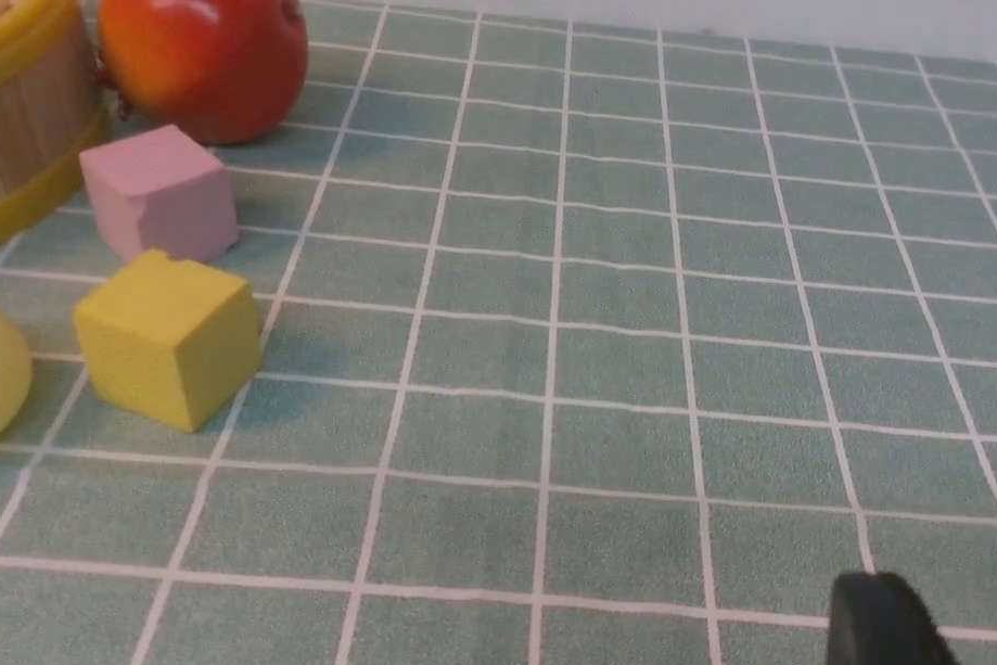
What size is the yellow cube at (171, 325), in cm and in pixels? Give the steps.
Physical span ~ 4.8 cm
Opposite edges: (140, 412), (195, 262)
Span in pixels = sqrt((195 - 140)**2 + (412 - 262)**2) = 160 px
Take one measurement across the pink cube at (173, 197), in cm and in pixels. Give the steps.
Physical span ~ 4.8 cm
Opposite edges: (96, 218), (229, 182)
Span in pixels = sqrt((229 - 96)**2 + (218 - 182)**2) = 138 px
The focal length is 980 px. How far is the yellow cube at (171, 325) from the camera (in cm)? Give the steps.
Distance = focal length * physical span / span in pixels = 980 * 4.8 / 160 = 29.4 cm
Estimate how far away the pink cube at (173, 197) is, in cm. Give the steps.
Distance = focal length * physical span / span in pixels = 980 * 4.8 / 138 = 34.1 cm
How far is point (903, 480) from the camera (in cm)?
31.1
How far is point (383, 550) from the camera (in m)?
0.27
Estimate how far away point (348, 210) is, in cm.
38.9
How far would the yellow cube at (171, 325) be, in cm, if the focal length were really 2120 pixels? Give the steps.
Distance = focal length * physical span / span in pixels = 2120 * 4.8 / 160 = 63.6 cm
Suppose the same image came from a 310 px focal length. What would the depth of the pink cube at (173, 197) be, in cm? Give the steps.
Distance = focal length * physical span / span in pixels = 310 * 4.8 / 138 = 10.8 cm
